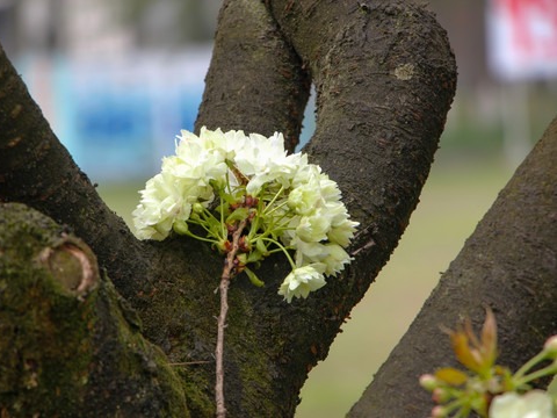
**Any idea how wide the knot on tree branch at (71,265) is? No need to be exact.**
37 millimetres

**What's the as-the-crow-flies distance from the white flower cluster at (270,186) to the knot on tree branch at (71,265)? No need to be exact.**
200 millimetres

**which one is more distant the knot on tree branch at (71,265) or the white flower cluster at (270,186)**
the white flower cluster

